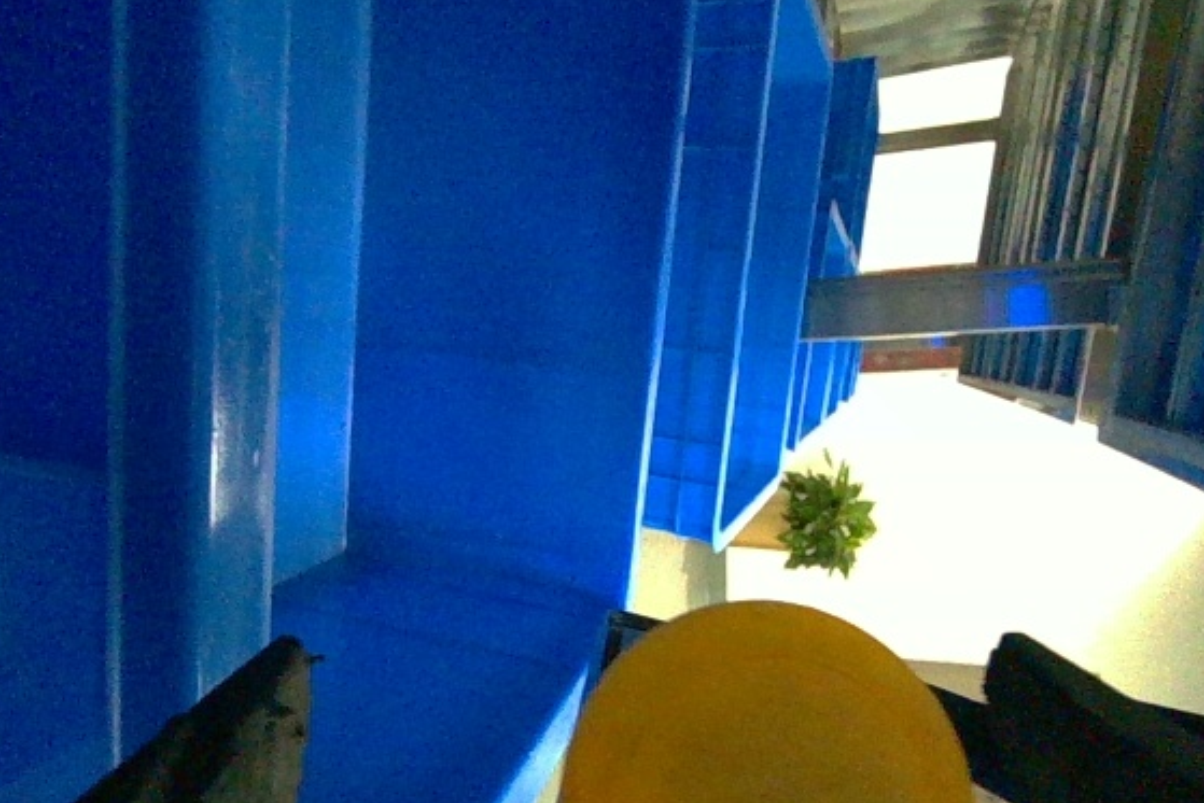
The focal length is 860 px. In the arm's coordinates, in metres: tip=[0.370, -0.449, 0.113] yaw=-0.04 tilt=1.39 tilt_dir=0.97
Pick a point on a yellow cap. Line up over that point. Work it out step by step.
Yellow cap: at (767, 797)
Going straight down, the gripper lands at: (213, 678)
Gap right in the image ≈ 0.008 m
Gap up in the image ≈ -0.016 m
Image right, in the arm's axes = (cos(yaw), sin(yaw)) = (cos(-0.04), sin(-0.04)) = (0.999, -0.040)
Image up, in the arm's axes = (-sin(yaw), cos(yaw)) = (0.040, 0.999)
Move = gap right × image right + gap up × image up = 0.008 × (0.999, -0.040) + (-0.016) × (0.040, 0.999) = (0.007, -0.016) m
Goal = tip + move = (0.370, -0.449) + (0.007, -0.016) = (0.377, -0.465) m
Distance to move = √(0.007² + (-0.016)²) = 0.017 m
Lined up already (within 0.02 m)? 0.017 < 0.02, so yes
